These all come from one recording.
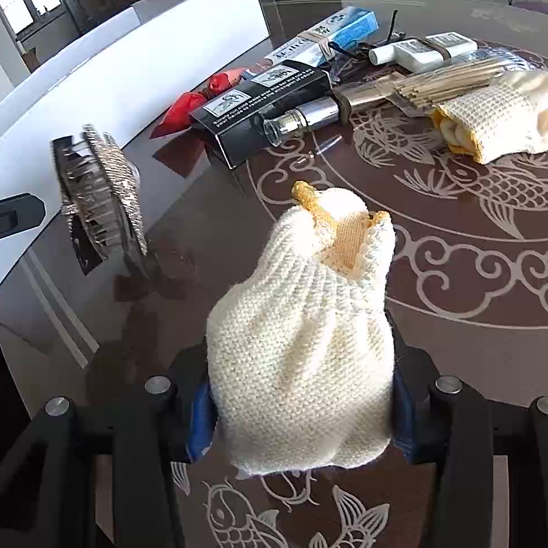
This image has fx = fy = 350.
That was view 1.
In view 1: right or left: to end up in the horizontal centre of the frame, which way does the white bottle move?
left
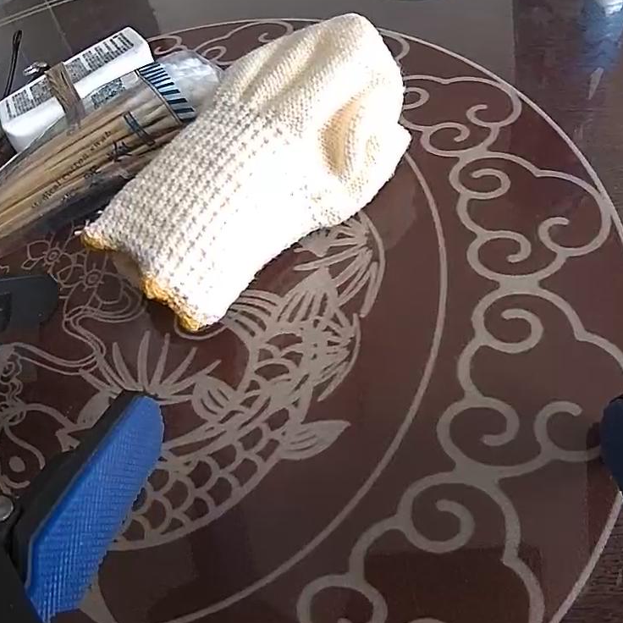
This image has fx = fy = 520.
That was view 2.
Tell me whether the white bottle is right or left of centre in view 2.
left
